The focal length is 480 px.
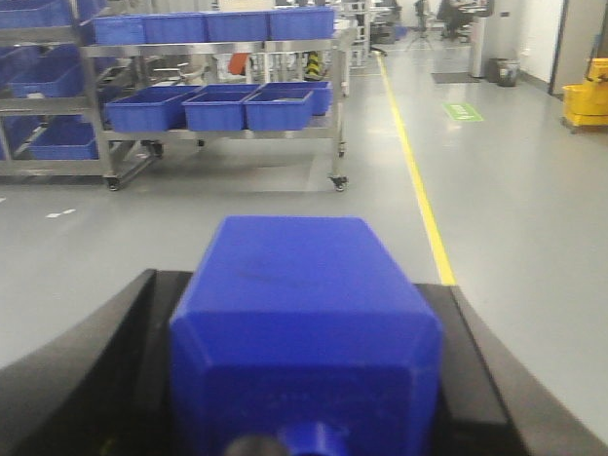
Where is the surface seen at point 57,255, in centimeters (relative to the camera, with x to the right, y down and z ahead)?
(-115.5, 13.0, 224.9)

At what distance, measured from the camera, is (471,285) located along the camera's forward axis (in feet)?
6.30

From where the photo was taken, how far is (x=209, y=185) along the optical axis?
2981mm

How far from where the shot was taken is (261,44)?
2.54 m

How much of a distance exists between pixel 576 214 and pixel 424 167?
955mm

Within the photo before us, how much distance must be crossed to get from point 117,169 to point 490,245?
86.98 inches

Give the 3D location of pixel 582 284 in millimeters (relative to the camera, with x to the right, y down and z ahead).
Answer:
(1069, 214, 1908)

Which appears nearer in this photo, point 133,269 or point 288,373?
point 288,373

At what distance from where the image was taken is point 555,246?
2.18 m

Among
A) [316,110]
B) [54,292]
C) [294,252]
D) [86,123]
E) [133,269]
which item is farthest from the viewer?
[86,123]

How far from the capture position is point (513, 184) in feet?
9.24

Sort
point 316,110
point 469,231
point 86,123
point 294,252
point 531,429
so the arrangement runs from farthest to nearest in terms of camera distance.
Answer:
point 86,123, point 316,110, point 469,231, point 294,252, point 531,429

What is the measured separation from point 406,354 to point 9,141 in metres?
3.52

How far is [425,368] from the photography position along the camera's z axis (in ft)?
0.24

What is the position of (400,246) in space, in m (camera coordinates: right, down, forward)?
(0.442, 0.081, 2.215)

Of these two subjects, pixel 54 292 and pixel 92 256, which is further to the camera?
pixel 92 256

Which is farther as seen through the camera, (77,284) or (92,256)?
(92,256)

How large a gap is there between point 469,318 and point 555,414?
39 mm

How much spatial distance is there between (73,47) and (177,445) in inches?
143.54

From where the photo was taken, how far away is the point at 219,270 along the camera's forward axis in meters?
0.09

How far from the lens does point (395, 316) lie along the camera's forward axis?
7.7cm

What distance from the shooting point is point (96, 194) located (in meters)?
2.92

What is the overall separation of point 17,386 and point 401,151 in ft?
11.50
